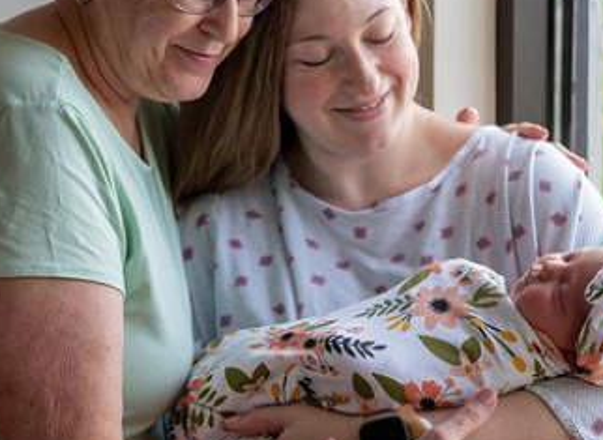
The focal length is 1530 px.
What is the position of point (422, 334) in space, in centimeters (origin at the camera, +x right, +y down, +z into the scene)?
(14, 13, 180)

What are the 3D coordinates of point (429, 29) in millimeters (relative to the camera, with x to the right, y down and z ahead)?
(208, -310, 2477)

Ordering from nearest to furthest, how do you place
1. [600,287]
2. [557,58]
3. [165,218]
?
[600,287]
[165,218]
[557,58]

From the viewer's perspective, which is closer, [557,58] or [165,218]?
[165,218]

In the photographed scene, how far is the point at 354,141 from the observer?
202 cm

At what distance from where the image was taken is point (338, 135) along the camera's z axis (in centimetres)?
202

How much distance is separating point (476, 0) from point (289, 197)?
59cm

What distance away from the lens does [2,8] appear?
97.6 inches

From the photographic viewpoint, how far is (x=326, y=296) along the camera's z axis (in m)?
2.04

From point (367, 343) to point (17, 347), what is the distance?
416 millimetres

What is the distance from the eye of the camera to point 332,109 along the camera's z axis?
201 centimetres

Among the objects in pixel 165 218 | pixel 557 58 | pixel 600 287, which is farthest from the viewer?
pixel 557 58

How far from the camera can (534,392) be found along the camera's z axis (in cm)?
183

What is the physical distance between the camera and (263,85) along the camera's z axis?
2.04m

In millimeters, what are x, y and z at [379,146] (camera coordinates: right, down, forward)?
(103, -97, 2025)

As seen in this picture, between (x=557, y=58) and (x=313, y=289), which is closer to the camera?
(x=313, y=289)

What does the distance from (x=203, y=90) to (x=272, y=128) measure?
205mm

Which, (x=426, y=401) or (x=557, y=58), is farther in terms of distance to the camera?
(x=557, y=58)

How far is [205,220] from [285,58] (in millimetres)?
257

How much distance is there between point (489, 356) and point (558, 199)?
0.85 ft

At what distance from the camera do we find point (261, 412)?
6.04ft

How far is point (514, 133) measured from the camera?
2061 millimetres

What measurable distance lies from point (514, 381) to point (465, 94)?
2.62 ft
